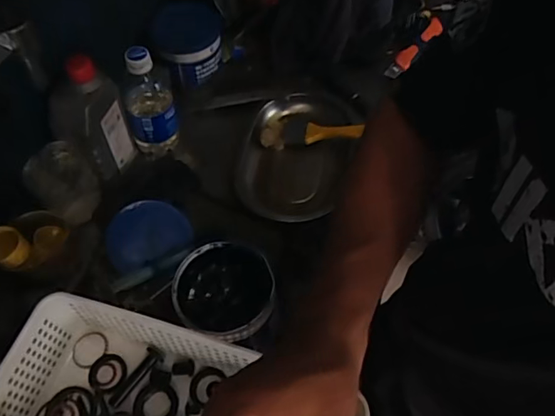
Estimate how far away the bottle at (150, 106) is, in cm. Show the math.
Edges: (134, 45), (161, 153)
Actual span ≈ 14.2 cm
Apparent span = sqrt((161 - 134)^2 + (153 - 45)^2) = 111 px
Focal length ≈ 500 px
Depth = focal length * actual span / apparent span = 500 * 14.2 / 111 = 64.0 cm
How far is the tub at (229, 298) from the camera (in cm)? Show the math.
Edges: (171, 292), (275, 292)
Actual span ≈ 10.9 cm
Apparent span = 275 - 171 = 104 px
Depth = focal length * actual span / apparent span = 500 * 10.9 / 104 = 52.4 cm
